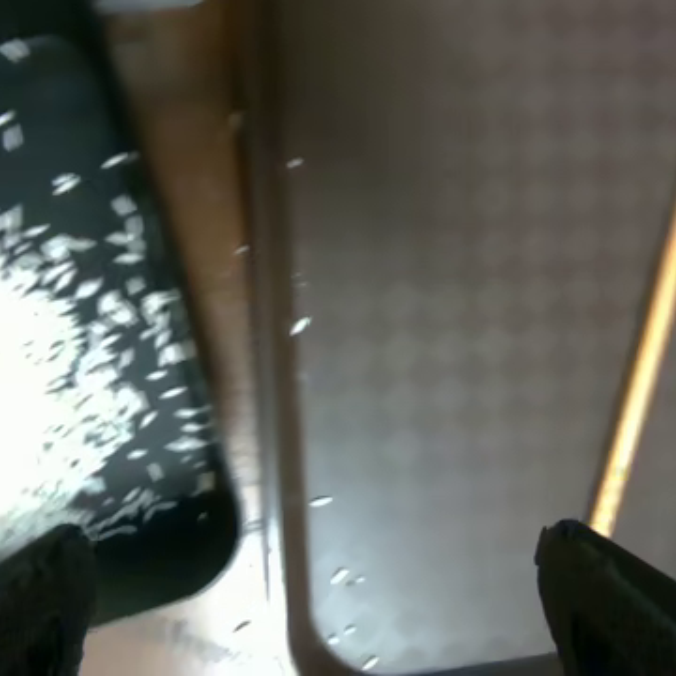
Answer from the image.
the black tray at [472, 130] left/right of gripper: right
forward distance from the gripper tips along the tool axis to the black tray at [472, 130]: 6.2 inches
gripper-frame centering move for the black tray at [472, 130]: right: 2.3 inches / up: 1.7 inches
